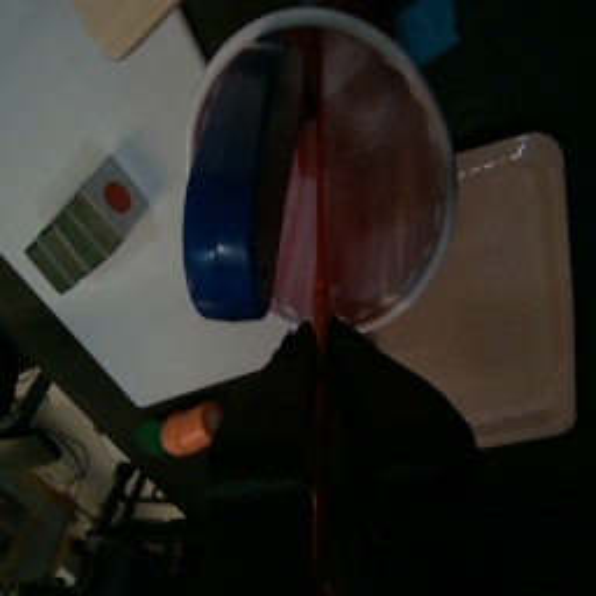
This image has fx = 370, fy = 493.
How far into the scene is point (536, 96), counting from the camera? In cm, please. Answer in a sentence. Answer: In camera coordinates, point (536, 96) has a depth of 20.4cm.
How far away from the viewer does point (534, 504) sit? In cm, please. Answer in a sentence. Answer: The z-distance from the camera to point (534, 504) is 40.1cm.
Compare the depth of point (54, 518) and point (40, 352); which is closer to the camera? Answer in a sentence. Answer: Between point (54, 518) and point (40, 352), the one that comes first in depth is point (40, 352).
